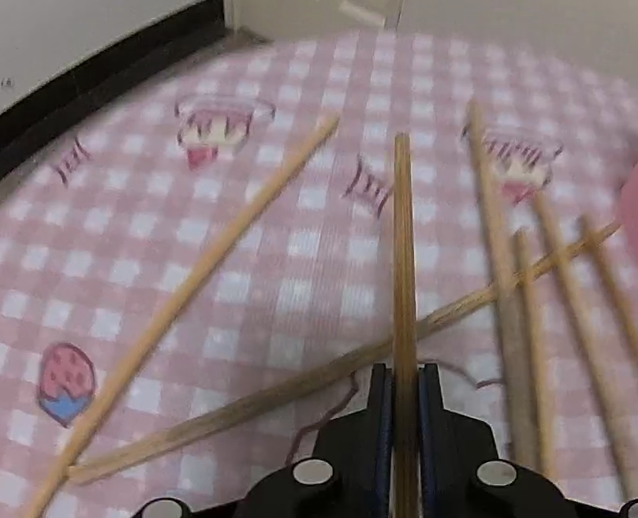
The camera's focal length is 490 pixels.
* **depth at the surface at (561, 311):** 7.2 inches
* **camera-to-surface at (483, 186) distance:** 8.6 inches
* **front-most of the surface at (390, 323), the surface at (466, 191):** the surface at (390, 323)
* **3D distance between the surface at (561, 311) and the surface at (390, 323):** 2.9 inches
